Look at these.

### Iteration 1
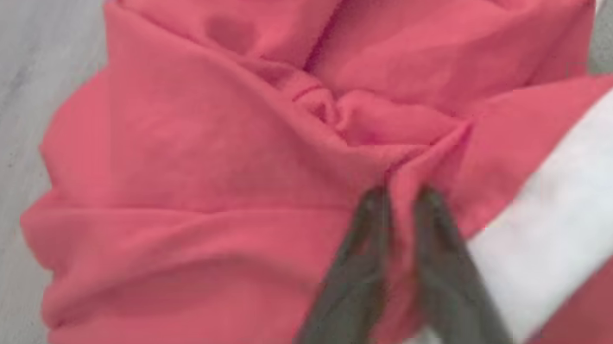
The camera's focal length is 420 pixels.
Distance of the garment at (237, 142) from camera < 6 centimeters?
nope

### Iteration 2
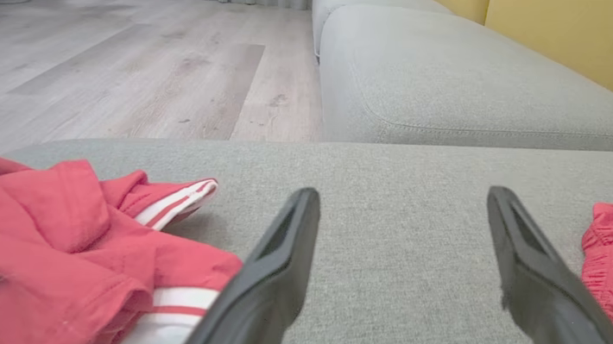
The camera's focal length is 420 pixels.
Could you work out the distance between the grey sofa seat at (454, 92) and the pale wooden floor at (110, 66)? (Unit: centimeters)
Just about 157.1 centimeters.
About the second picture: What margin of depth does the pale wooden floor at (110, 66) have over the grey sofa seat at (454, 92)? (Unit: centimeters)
119.7 centimeters, approximately.

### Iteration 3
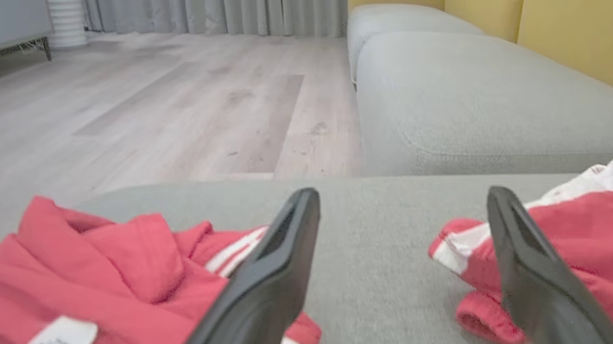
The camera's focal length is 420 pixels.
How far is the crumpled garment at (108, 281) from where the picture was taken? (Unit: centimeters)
I'd estimate 25.5 centimeters.

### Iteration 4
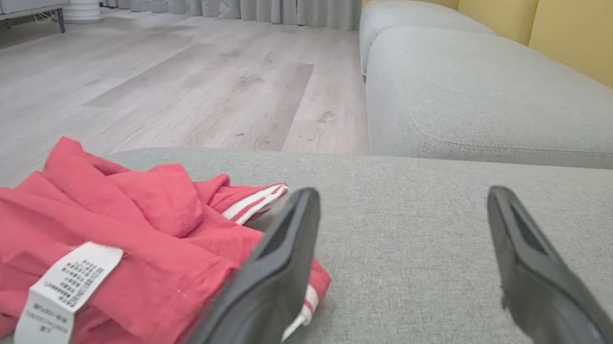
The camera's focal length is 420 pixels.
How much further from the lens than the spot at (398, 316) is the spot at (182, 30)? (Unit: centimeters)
That's about 276.5 centimeters.
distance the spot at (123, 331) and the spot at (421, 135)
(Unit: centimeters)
Close to 50.1 centimeters.
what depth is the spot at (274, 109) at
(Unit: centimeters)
The depth is 168.5 centimeters.
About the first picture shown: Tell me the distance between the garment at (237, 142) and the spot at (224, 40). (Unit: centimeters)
I get 2.6 centimeters.
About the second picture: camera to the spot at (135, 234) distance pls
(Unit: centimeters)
I'd say 24.0 centimeters.
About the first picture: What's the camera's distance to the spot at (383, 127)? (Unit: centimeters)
That's 10.2 centimeters.
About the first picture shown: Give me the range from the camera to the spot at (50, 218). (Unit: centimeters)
It's roughly 12.5 centimeters from the lens.
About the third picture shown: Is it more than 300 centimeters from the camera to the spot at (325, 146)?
nope
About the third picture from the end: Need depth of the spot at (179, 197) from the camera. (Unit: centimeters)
Maybe 26.3 centimeters.
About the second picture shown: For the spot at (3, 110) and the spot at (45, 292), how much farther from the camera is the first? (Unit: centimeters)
Roughly 123.4 centimeters farther from the camera.
